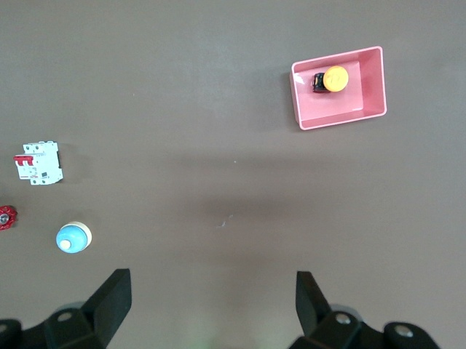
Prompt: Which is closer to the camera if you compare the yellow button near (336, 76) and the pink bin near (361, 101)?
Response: The yellow button

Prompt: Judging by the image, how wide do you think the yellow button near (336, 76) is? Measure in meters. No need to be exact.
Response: 0.04 m

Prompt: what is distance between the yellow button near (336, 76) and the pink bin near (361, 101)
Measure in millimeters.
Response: 118 mm

